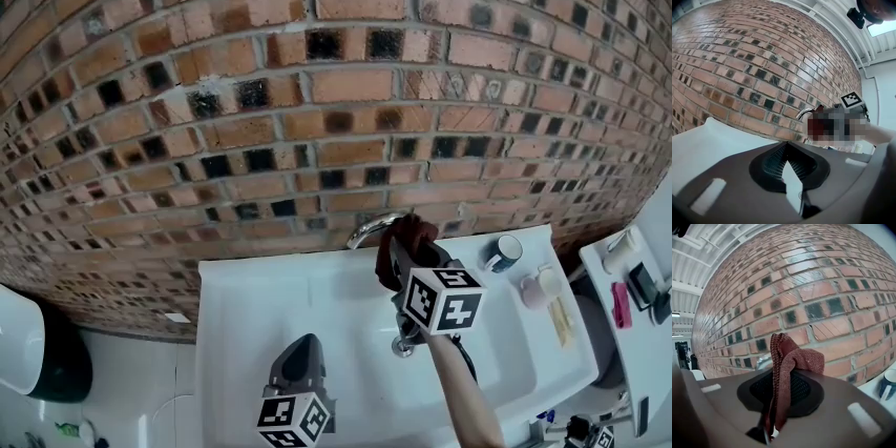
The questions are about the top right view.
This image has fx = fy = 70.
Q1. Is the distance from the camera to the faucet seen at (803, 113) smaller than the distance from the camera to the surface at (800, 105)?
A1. yes

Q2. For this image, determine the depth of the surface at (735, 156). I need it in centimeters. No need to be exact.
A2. Approximately 6 centimeters.

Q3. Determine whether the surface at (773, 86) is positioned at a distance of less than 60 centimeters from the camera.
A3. yes

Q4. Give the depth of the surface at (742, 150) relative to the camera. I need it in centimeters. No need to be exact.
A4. Looks like 25 centimeters.

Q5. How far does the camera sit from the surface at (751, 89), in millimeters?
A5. Depth: 283 millimeters.

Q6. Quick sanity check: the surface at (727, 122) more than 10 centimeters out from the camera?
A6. yes

